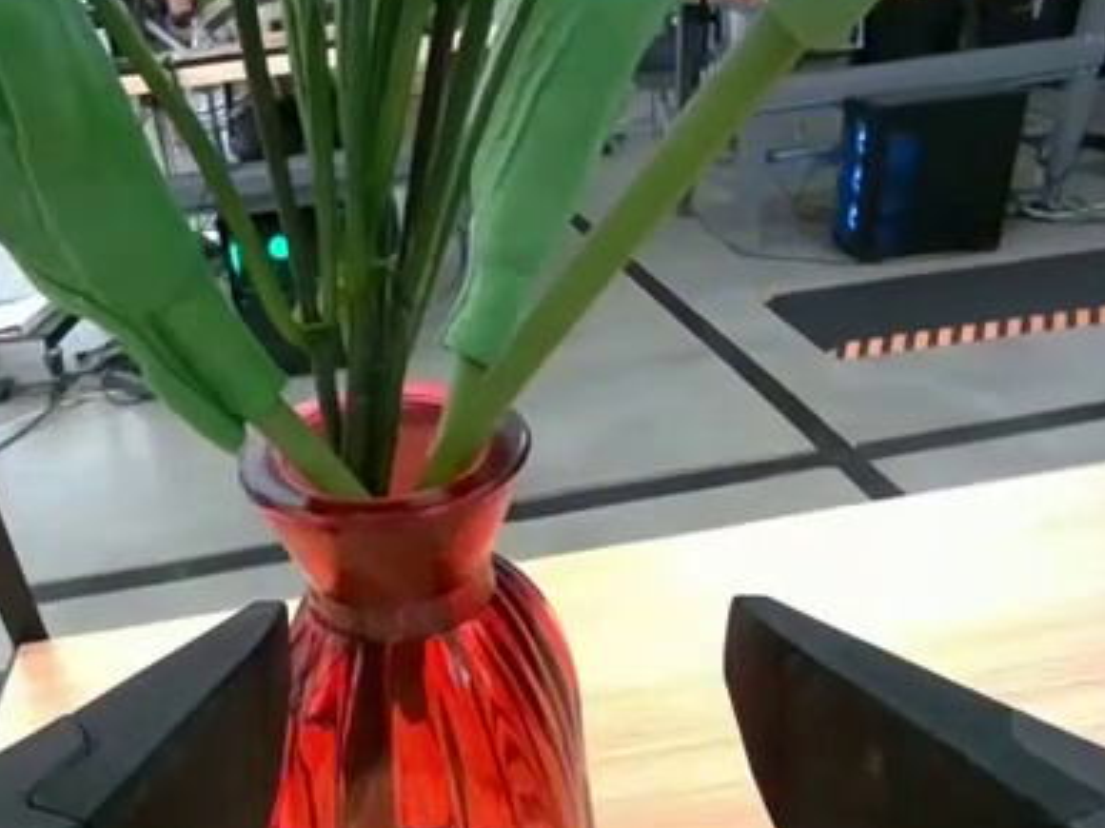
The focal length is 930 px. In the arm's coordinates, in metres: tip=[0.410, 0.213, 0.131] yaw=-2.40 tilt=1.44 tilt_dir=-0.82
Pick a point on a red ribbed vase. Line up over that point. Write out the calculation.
Red ribbed vase: at (424, 729)
Going straight down, the gripper lands at: (516, 767)
Offset right in the image ≈ -0.011 m
Offset up in the image ≈ 0.001 m
Image right, in the arm's axes = (cos(yaw), sin(yaw)) = (cos(-2.40), sin(-2.40)) = (-0.737, -0.675)
Image up, in the arm's axes = (-sin(yaw), cos(yaw)) = (0.675, -0.737)
Move = offset right * image right + offset up * image up = -0.011 * (-0.737, -0.675) + 0.001 * (0.675, -0.737) = (0.009, 0.007) m
New position = tip + move = (0.410, 0.213) + (0.009, 0.007) = (0.419, 0.220) m
Distance to move = sqrt(0.009^2 + 0.007^2) = 0.011 m
Lined up before moving (within 0.02 m)? 0.011 < 0.02, so yes
